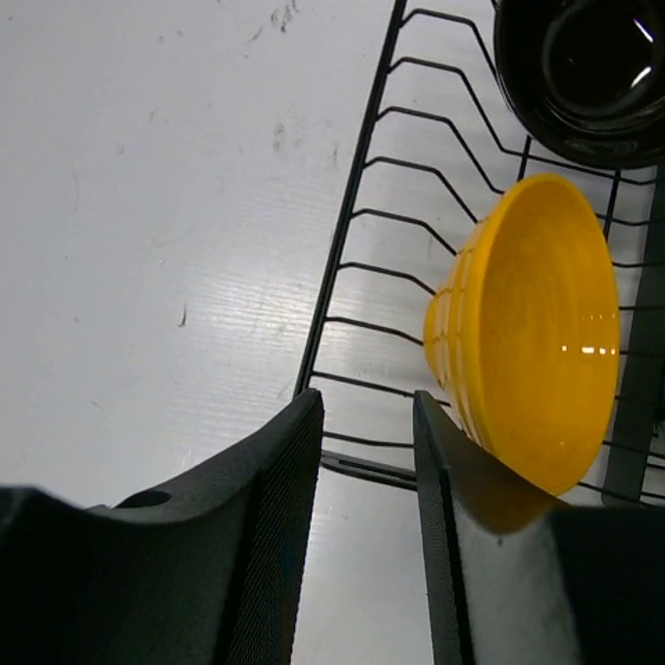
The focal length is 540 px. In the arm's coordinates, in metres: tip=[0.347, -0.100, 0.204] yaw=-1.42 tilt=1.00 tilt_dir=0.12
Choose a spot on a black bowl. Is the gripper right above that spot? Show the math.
Black bowl: pixel (618, 83)
Going straight down, the gripper lands at: (369, 401)
Offset right in the image ≈ 0.122 m
Offset up in the image ≈ 0.156 m
Image right, in the arm's axes = (cos(yaw), sin(yaw)) = (cos(-1.42), sin(-1.42)) = (0.150, -0.989)
Image up, in the arm's axes = (-sin(yaw), cos(yaw)) = (0.989, 0.150)
Move = offset right * image right + offset up * image up = 0.122 * (0.150, -0.989) + 0.156 * (0.989, 0.150) = (0.173, -0.097) m
New position = tip + move = (0.347, -0.100) + (0.173, -0.097) = (0.520, -0.197) m
Length of the move = sqrt(0.173^2 + (-0.097)^2) = 0.198 m
Lined up (within 0.02 m)? 0.198 >= 0.02, so no
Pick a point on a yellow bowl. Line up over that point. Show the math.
Yellow bowl: pixel (520, 326)
Going straight down, the gripper lands at: (369, 401)
Offset right in the image ≈ 0.065 m
Offset up in the image ≈ 0.033 m
Image right, in the arm's axes = (cos(yaw), sin(yaw)) = (cos(-1.42), sin(-1.42)) = (0.150, -0.989)
Image up, in the arm's axes = (-sin(yaw), cos(yaw)) = (0.989, 0.150)
Move = offset right * image right + offset up * image up = 0.065 * (0.150, -0.989) + 0.033 * (0.989, 0.150) = (0.042, -0.059) m
New position = tip + move = (0.347, -0.100) + (0.042, -0.059) = (0.389, -0.159) m
Length of the move = sqrt(0.042^2 + (-0.059)^2) = 0.072 m
Lined up before the move (within 0.02 m)? 0.072 >= 0.02, so no
